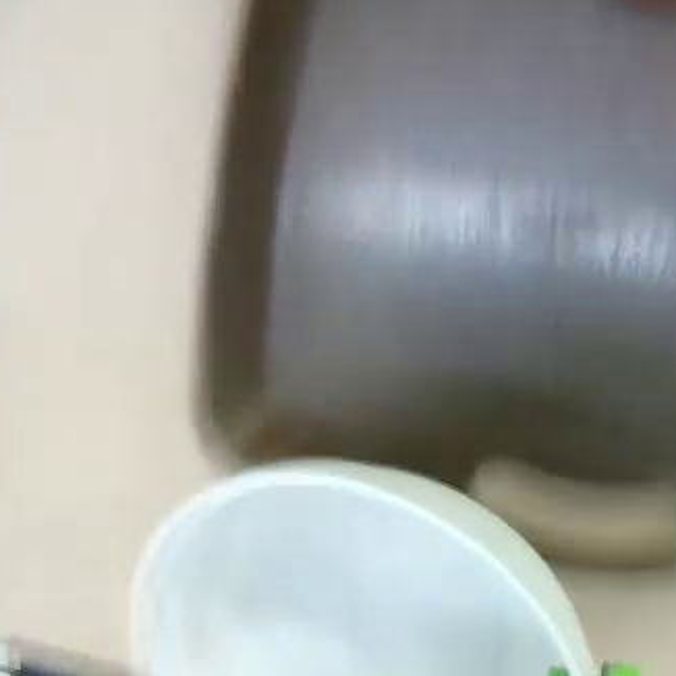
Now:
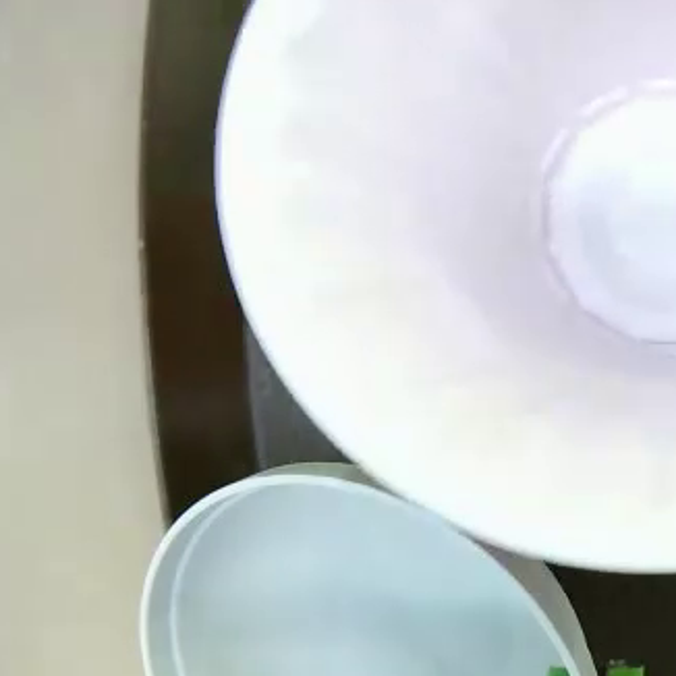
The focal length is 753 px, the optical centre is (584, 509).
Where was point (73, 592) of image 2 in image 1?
[89, 152]
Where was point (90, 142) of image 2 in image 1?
out of view
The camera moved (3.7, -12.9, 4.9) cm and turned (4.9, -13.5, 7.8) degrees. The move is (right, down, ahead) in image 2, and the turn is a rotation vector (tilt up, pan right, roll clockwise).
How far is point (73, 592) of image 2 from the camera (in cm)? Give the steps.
Match in image 1: (89, 152)
Lens distortion: too large to triangulate
Depth by eye ≈ 23.6 cm
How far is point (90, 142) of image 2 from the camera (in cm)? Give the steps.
Match in image 1: out of view, so can't triangulate
Depth by eye ≈ 18.9 cm
